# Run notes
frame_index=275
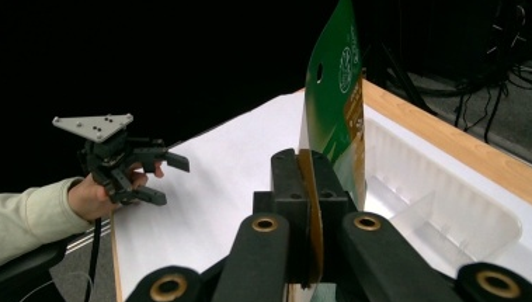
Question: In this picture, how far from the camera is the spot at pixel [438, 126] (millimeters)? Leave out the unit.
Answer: 522

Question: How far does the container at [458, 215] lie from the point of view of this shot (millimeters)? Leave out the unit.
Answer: 332

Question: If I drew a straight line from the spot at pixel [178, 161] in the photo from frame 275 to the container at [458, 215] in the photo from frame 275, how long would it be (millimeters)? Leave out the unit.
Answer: 365

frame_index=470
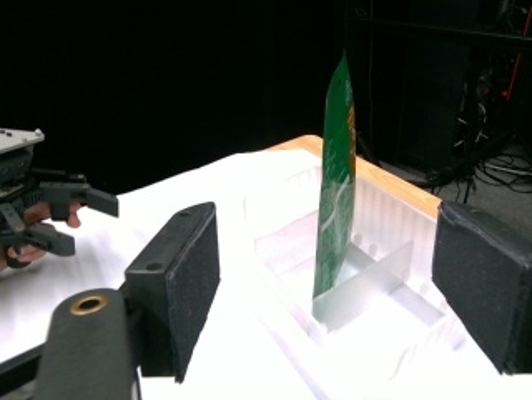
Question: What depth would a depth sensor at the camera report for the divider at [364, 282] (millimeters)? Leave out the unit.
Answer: 333

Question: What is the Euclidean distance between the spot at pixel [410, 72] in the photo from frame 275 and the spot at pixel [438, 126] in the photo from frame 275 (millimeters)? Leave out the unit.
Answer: 1519

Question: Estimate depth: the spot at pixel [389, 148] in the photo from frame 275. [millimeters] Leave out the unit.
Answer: 396

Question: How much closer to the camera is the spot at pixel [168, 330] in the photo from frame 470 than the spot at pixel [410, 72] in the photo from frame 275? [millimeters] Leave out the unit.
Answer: 1781

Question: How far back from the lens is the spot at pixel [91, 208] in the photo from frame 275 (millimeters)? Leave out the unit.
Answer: 465

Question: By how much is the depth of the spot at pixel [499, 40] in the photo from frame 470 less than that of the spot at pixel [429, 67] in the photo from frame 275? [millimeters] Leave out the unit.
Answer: 783

